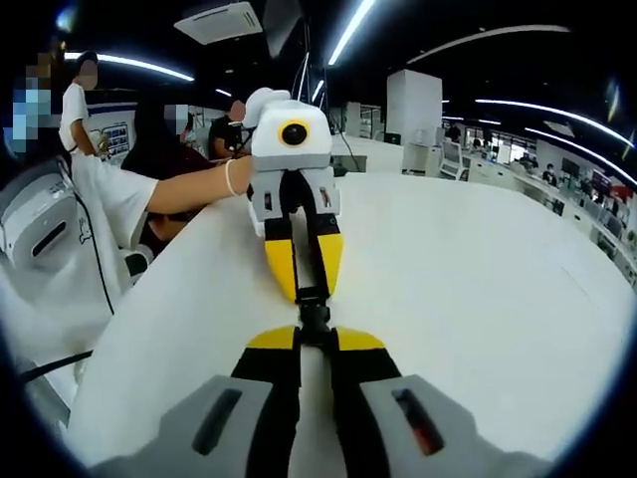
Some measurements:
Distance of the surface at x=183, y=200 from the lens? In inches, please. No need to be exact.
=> It's about 12 inches away.
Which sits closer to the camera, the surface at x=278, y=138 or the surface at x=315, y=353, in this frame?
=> Looks like the surface at x=315, y=353.
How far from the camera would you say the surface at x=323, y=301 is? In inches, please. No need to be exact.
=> The depth is 6 inches.
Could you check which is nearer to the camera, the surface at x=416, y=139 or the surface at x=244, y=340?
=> Going with the surface at x=244, y=340.
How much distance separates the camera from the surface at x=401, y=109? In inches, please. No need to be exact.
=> Somewhere near 146 inches.
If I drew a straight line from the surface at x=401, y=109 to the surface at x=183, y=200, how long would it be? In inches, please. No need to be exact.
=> Looks like 190 inches.
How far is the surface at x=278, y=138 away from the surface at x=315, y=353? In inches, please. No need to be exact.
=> Just about 6 inches.
